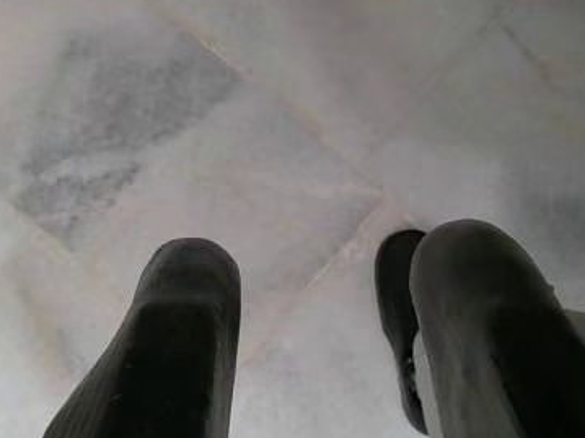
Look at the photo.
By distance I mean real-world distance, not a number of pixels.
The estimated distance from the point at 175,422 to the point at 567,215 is 0.609 m.
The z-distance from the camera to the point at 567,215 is 0.610 m.
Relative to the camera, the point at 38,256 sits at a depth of 0.659 m.
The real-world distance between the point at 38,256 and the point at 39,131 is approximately 0.125 m.
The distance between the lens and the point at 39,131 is 0.655 m.
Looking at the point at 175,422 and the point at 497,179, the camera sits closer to the point at 175,422.
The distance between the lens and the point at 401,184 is 0.622 m.
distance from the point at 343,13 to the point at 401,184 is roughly 0.169 m
